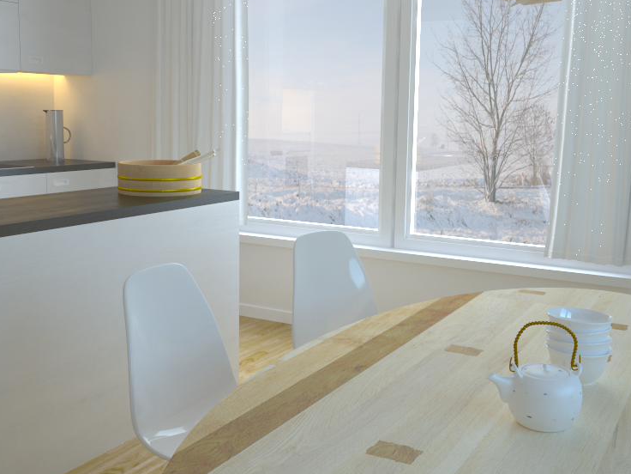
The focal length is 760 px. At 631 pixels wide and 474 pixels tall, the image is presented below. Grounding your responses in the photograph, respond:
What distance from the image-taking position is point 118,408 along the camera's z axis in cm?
308

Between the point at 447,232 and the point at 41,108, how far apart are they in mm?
3114

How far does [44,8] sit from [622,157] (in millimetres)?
3708

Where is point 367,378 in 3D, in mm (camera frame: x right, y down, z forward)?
(121, 328, 1775)

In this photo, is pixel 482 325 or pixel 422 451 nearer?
pixel 422 451

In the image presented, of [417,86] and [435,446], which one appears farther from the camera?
[417,86]

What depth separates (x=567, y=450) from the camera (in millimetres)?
1402

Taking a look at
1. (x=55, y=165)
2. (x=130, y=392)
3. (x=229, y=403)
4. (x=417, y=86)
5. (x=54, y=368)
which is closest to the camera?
(x=229, y=403)

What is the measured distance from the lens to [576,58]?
3696 millimetres

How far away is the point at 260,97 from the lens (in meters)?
4.84

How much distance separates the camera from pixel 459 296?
2.56m

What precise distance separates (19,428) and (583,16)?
309 cm

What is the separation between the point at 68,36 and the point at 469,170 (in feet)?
9.48

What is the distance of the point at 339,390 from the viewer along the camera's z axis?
1.70 m

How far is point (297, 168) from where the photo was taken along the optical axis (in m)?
4.77

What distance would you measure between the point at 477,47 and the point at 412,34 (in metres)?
0.39

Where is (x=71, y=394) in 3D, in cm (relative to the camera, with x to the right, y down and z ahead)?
(-89, 58, 286)

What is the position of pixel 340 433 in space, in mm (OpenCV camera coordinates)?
(49, 377, 1474)

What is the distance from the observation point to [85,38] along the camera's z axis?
531cm

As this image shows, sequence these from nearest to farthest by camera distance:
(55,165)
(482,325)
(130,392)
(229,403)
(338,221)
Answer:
1. (229,403)
2. (130,392)
3. (482,325)
4. (338,221)
5. (55,165)

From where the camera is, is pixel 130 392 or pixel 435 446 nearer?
pixel 435 446

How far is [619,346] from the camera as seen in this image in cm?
203

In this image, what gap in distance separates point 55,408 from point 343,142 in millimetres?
2412
